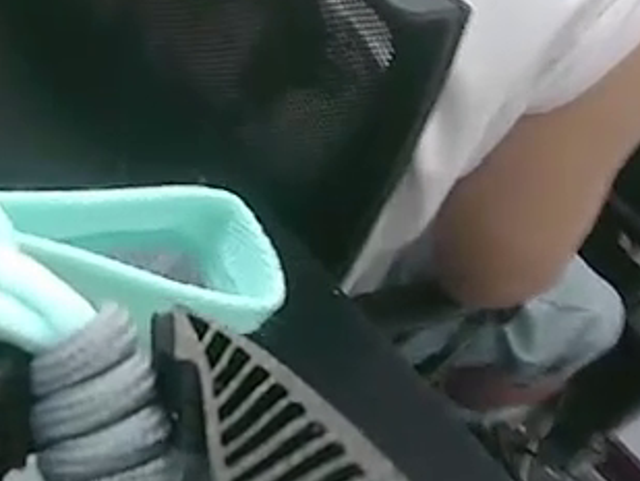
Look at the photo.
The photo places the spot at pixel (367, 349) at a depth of 48.0 cm.
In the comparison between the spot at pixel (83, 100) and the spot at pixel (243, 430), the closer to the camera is the spot at pixel (243, 430).
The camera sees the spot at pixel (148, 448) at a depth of 11.6 cm.
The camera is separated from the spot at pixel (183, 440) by 11.7 cm.
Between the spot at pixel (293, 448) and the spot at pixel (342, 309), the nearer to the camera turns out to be the spot at pixel (293, 448).
